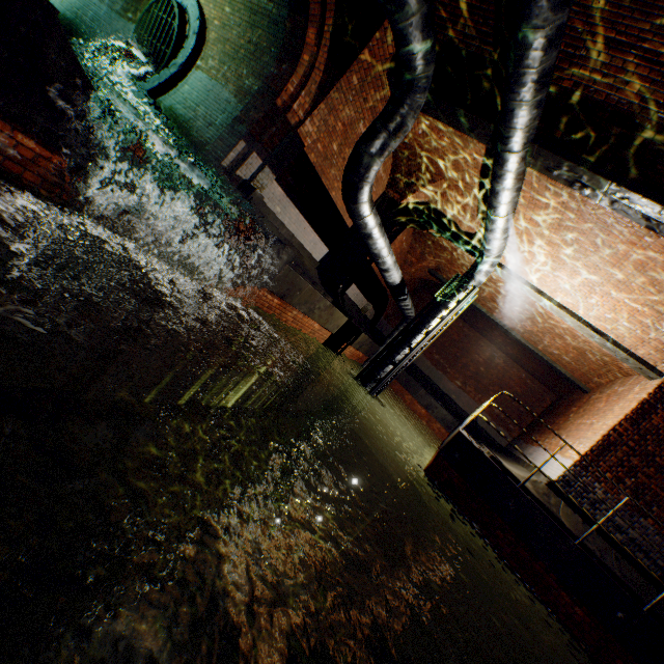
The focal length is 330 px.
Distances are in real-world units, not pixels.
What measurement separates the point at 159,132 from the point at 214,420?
7.70 metres

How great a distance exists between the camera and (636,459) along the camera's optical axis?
7.86 m

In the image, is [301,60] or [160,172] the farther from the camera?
[301,60]

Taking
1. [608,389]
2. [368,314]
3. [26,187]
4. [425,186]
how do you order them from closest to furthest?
[26,187] < [425,186] < [608,389] < [368,314]

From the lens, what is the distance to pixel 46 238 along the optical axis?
115 inches

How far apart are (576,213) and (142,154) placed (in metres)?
7.52

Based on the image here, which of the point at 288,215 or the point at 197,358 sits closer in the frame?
the point at 197,358

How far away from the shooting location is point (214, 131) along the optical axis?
28.0 ft

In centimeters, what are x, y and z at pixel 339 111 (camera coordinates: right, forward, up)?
(18, 766, 508)

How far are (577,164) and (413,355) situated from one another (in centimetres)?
665

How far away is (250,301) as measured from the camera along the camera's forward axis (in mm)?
7168

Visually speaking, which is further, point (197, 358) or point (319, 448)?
point (319, 448)

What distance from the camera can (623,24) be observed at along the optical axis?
3838 mm

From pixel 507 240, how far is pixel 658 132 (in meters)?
4.97

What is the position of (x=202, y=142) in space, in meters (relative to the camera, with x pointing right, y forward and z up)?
(-3.34, 8.59, 4.90)

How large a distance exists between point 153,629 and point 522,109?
9.56m

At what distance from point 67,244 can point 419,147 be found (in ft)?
28.0

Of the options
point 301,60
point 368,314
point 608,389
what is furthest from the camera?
point 368,314

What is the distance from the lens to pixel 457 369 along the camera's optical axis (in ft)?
62.6

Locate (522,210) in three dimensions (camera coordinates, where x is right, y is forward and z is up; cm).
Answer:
(453, 789, 290)

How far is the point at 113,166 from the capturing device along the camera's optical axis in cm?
382

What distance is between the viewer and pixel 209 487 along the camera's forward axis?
779cm

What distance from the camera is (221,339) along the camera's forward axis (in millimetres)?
7422
